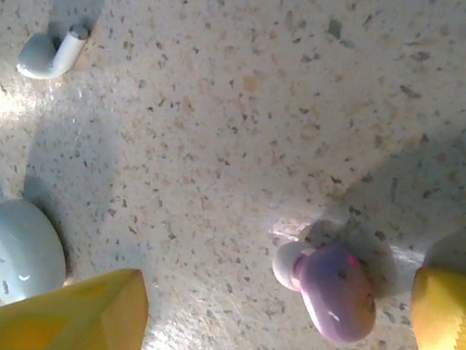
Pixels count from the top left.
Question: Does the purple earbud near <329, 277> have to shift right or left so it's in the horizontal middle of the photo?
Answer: Left

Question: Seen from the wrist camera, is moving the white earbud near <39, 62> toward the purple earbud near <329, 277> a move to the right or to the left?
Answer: Right

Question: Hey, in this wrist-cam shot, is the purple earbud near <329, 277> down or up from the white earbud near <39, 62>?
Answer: Down

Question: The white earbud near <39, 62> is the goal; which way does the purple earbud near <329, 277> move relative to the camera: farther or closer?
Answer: Farther

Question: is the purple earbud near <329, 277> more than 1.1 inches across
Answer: No

